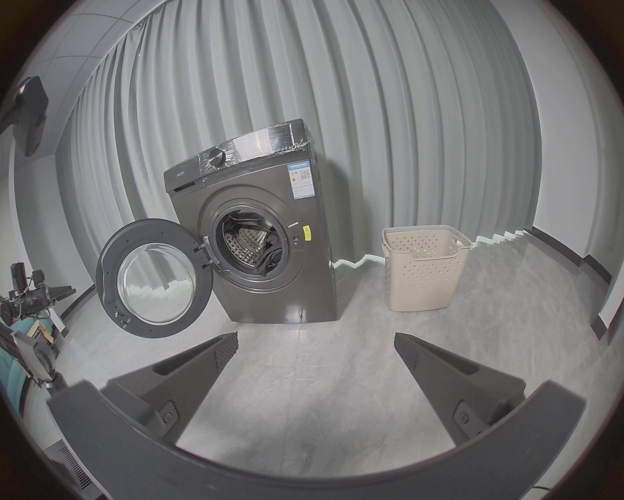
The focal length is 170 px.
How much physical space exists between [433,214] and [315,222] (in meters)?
0.974

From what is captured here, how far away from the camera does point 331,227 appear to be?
112.1 centimetres

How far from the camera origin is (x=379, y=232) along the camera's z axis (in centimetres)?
114.8

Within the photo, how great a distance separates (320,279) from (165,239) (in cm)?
60.7

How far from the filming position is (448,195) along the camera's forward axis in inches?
37.07

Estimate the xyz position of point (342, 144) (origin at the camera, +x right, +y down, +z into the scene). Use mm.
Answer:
(175, -616, 879)

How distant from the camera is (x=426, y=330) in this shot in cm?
61.9

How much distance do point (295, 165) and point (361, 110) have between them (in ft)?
2.410

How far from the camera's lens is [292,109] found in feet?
2.627

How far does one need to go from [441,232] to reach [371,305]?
20.81 inches

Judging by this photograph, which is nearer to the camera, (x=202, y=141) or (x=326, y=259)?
(x=326, y=259)

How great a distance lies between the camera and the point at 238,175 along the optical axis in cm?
49.6

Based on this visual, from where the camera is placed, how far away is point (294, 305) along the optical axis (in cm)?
74.0

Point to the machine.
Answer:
(261, 221)

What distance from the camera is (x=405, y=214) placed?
3.474 feet

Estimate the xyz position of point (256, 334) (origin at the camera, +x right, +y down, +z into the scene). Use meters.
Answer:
(-0.291, 0.439, 0.795)

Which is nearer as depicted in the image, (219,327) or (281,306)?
(281,306)

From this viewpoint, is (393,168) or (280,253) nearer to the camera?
(280,253)
